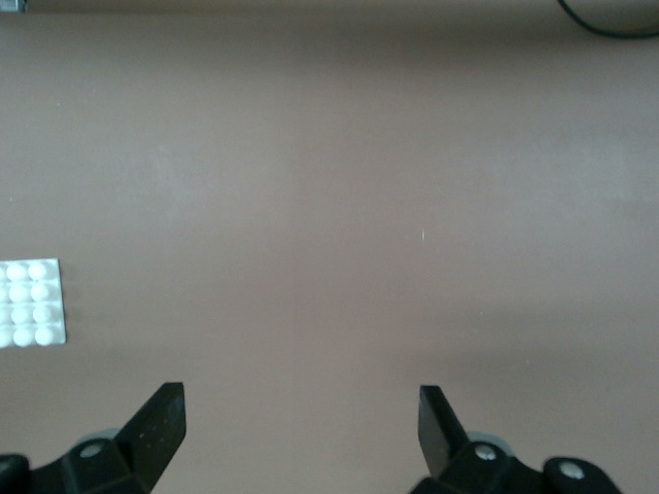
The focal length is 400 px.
How far back from the lens is pixel (543, 150) in cm? Just the number. -> 56.9
How far apart, point to point, are pixel (569, 200) and pixel (407, 166) in cm? Just the number. -> 24.1
What's the camera depth reading for pixel (94, 159) in cm? Just the number. -> 58.3
What depth would a depth sensor at the camera report for pixel (426, 356) in cm? Just the number. -> 58.7
What's the z-distance of pixel (569, 200) from the camera in cm? Just the number. -> 57.2
What depth does the camera see pixel (407, 166) at in cm? Just the number. -> 57.4
Need depth of pixel (212, 50) from the camera. Give it in cm. Just the number. -> 57.2
